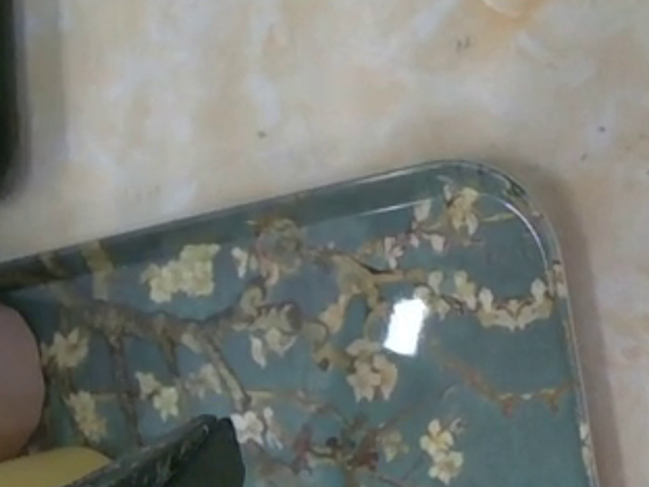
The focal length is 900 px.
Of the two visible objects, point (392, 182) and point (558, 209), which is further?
point (392, 182)

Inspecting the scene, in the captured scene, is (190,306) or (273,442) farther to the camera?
(190,306)

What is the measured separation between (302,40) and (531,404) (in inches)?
7.10

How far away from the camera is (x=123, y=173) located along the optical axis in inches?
17.84

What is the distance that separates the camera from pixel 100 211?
462 millimetres

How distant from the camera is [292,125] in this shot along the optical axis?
0.398 meters

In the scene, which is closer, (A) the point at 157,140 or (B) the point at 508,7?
(B) the point at 508,7

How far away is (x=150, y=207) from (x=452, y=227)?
159 millimetres

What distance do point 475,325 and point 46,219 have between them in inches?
9.43

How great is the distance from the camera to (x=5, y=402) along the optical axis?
18.07 inches

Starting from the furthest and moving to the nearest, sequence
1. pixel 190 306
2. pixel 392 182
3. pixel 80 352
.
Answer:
1. pixel 80 352
2. pixel 190 306
3. pixel 392 182

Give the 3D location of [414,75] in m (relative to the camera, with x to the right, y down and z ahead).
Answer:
(0.037, -0.066, 0.364)

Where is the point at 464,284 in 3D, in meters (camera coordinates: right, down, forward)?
(0.054, 0.016, 0.346)

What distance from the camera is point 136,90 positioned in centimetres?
44.8

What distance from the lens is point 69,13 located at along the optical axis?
0.472 metres

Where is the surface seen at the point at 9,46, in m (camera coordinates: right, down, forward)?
(-0.149, -0.095, 0.492)

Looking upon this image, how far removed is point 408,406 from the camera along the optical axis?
0.359 m

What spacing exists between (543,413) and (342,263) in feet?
0.344

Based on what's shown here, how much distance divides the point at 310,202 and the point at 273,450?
108 millimetres

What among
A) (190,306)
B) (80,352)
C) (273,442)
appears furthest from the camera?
(80,352)

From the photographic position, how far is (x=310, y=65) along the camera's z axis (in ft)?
1.288

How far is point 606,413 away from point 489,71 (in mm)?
137

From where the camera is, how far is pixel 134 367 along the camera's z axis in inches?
17.39
